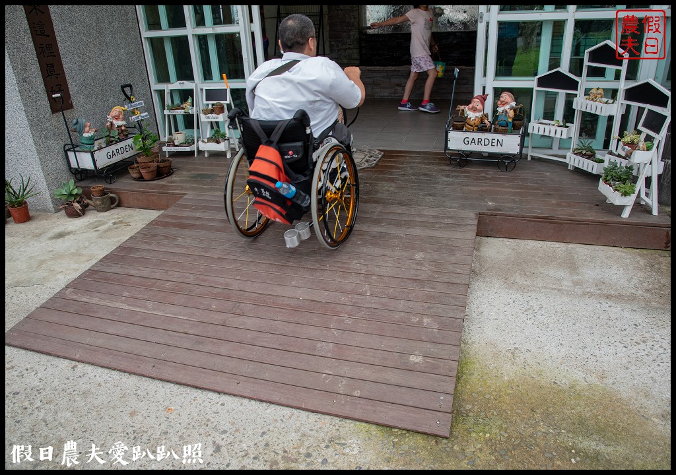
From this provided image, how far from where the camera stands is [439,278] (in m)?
2.67

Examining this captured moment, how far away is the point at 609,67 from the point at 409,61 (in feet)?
18.5

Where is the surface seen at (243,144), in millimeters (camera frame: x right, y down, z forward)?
(-564, -552, 2812)

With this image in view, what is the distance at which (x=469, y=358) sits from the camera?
7.65 ft

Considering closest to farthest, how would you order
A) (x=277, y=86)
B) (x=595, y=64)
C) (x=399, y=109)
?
(x=277, y=86) < (x=595, y=64) < (x=399, y=109)

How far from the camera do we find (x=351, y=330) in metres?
2.34

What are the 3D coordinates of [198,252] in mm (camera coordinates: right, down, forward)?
(-916, 97, 3100)

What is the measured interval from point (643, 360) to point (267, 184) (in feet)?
6.77

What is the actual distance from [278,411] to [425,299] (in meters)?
0.97

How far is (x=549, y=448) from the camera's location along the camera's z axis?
6.01 feet

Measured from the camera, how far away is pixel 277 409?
203 centimetres

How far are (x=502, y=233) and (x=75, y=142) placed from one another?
3791 millimetres

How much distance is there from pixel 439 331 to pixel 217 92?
3.62 meters

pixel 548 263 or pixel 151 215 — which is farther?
pixel 151 215

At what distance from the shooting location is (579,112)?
3.89m

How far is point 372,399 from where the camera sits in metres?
1.99

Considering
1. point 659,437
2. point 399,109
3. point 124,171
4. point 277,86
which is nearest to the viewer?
point 659,437

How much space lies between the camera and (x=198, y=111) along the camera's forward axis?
5.01 m

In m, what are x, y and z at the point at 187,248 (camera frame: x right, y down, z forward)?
(-1.01, 0.07, 3.16)

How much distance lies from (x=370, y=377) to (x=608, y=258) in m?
2.00

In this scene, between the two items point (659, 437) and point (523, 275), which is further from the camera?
point (523, 275)

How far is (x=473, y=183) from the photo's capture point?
152 inches
